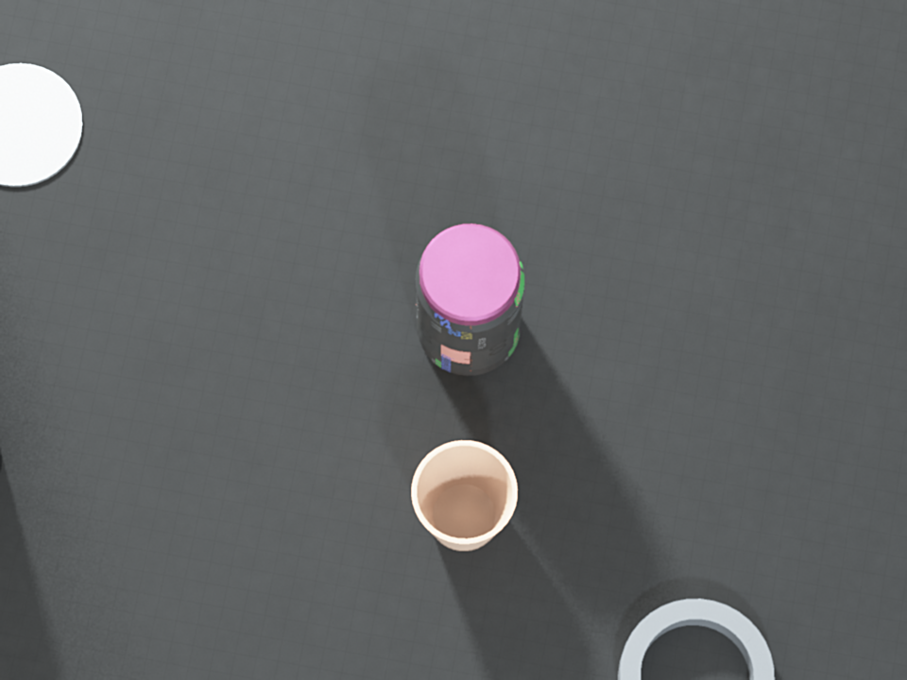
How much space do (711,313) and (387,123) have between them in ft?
0.881

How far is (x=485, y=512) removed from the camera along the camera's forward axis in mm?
1952

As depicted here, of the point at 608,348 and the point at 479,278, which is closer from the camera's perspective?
the point at 479,278

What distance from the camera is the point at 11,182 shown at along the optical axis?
6.614 feet

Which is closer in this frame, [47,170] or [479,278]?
[479,278]

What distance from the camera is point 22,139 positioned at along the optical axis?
6.643ft

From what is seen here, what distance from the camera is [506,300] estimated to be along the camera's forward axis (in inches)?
73.08

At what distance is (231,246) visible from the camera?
200.8cm

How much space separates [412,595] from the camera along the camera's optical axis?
6.366 feet

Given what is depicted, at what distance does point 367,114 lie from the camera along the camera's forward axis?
2.035m

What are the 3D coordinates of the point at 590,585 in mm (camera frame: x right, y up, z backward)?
(94, -167, -1943)

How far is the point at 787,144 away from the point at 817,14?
10.3 centimetres

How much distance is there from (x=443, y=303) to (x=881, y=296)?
1.112 ft

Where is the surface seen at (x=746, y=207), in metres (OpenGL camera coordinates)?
(0.208, 0.094, -2.016)

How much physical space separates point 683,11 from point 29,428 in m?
0.555

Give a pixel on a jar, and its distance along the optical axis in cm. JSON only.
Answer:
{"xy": [469, 299], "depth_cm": 185.6}

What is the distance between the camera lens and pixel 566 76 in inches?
80.44
